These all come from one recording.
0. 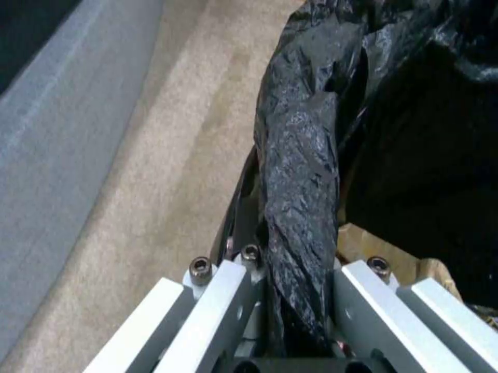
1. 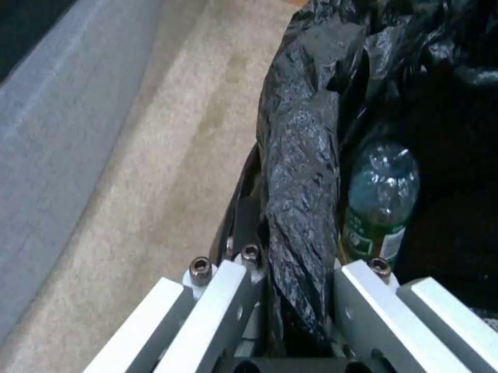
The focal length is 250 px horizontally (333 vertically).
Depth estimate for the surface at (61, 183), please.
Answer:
I'd say 37.2 centimetres.
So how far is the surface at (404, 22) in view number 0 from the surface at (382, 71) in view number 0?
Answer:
Approximately 2.4 centimetres.
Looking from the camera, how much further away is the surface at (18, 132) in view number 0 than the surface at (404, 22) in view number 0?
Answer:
The surface at (18, 132) in view number 0 is farther by 16.0 centimetres.
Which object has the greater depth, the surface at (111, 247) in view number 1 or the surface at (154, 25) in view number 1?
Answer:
My answer is the surface at (154, 25) in view number 1.
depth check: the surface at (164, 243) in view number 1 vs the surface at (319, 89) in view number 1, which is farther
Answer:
The surface at (164, 243) in view number 1, I'd say.
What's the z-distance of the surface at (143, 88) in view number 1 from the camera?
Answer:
It's roughly 56.6 centimetres from the lens.
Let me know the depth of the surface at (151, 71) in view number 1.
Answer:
58.4 centimetres, roughly.
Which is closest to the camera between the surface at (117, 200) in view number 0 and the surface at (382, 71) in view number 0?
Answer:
Going with the surface at (382, 71) in view number 0.
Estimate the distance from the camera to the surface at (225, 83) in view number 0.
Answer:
Depth: 58.5 centimetres.
